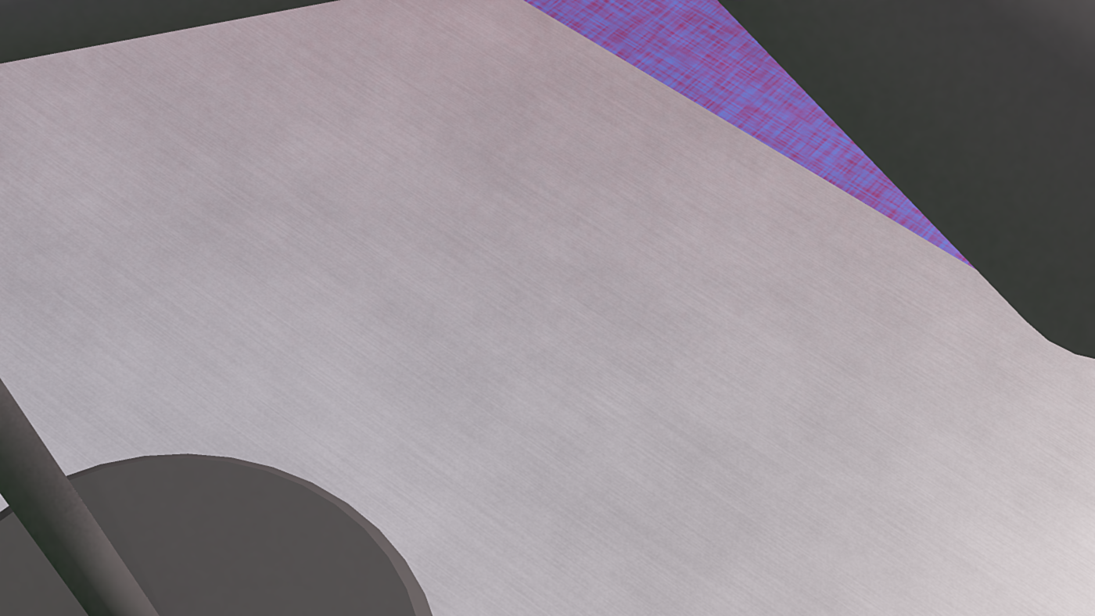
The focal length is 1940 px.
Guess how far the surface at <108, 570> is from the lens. Approximately 388 mm
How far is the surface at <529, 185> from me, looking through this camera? Approximately 557 mm
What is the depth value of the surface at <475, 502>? Approximately 482 mm
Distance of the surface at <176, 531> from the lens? Approximately 444 mm
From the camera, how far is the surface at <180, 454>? Approximately 463 mm
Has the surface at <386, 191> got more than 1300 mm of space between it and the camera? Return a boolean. False
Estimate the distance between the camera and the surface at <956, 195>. Approximately 290 mm
